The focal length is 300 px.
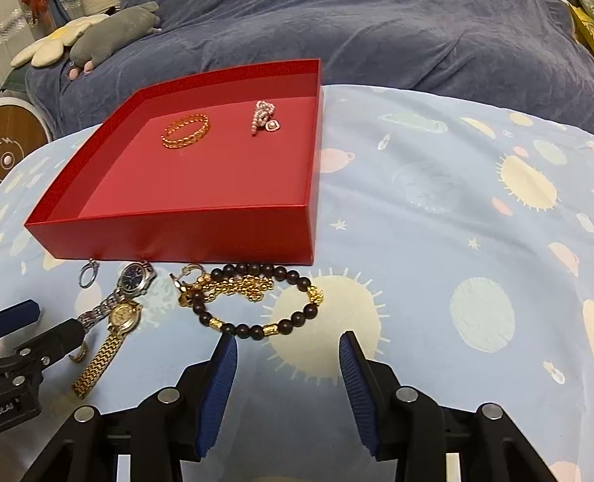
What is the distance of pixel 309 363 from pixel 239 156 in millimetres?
191

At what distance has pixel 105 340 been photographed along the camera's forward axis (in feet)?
0.513

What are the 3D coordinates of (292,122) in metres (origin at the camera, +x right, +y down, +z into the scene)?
(-0.004, -0.122, 0.287)

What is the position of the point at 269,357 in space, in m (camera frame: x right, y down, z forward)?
(-0.014, 0.060, 0.145)

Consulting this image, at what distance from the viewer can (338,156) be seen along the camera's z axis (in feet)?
0.786

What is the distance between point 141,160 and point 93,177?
57 mm

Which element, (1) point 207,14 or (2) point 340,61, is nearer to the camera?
(2) point 340,61

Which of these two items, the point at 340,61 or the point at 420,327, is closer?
the point at 420,327

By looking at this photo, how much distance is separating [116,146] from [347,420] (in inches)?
13.87

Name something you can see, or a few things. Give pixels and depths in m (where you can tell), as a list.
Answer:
- silver ring (89,273)
- red box (190,233): 0.169 m
- gold bangle (186,131)
- gold chain (238,286)
- gold watch (108,341): 0.154 m
- dark bead bracelet (267,305)

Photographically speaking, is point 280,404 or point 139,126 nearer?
point 280,404

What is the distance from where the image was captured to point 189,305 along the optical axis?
0.552 feet

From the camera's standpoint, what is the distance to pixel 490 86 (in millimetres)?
594

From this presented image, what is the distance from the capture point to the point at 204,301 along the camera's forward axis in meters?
0.169

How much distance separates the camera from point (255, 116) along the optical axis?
0.926 feet

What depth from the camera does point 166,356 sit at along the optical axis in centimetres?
14.9

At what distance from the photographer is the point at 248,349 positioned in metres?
0.149

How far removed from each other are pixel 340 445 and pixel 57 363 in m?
0.194
